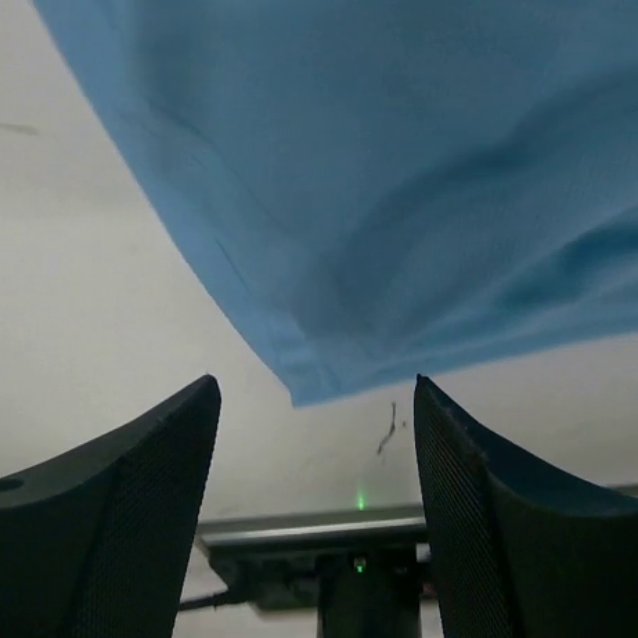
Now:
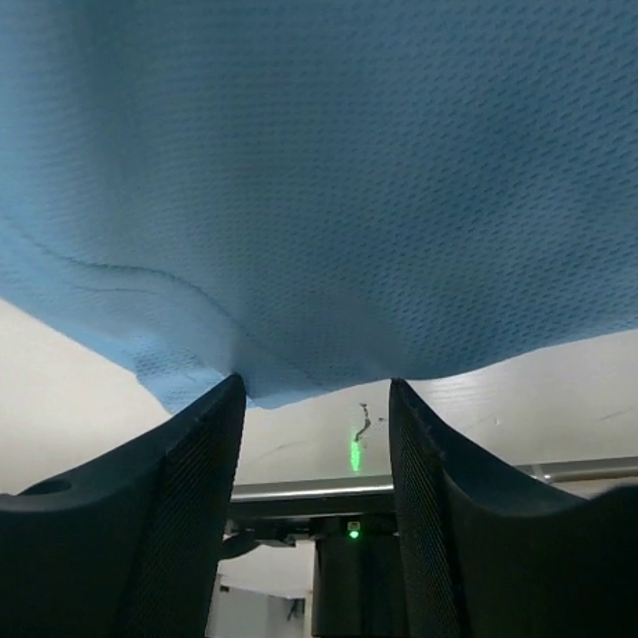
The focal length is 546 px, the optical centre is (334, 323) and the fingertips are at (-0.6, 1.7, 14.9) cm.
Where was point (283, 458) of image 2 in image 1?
[305, 480]
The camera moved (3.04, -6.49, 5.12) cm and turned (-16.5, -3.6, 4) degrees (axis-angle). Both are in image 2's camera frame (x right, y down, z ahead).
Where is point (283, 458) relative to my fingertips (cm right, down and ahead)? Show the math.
Same point in image 1: (305, 480)
Lens distortion: small
Corrected for the turn = (305, 480) rotated by (16.5, 3.6, -4) degrees = (345, 319)
Disparity in y = 319 - 458 = -139 px
Pixels from centre = 319 - 323 = -4 px
Depth = (focal length * move down - pixels from centre * move ahead) / disparity = (546 * (-6.49) - (-4) * 5.12) / (-139) = (-3543.54 - (-20.48)) / (-139) = -3523.06 / (-139) = 25.3 cm
Right of the camera = (x - centre x) * depth / focal length = (283 - 334) * 25.3 / 546 = -2.4 cm
Down from the camera = (y - centre y) * depth / focal length = (458 - 323) * 25.3 / 546 = 6.3 cm
Offset = (right, down, depth) - fingertips = (-2.4, 6.3, 25.3) - (-0.6, 1.7, 14.9) = (-1.8, 4.6, 10.4) cm
Would the fingertips close on that exact spot? no
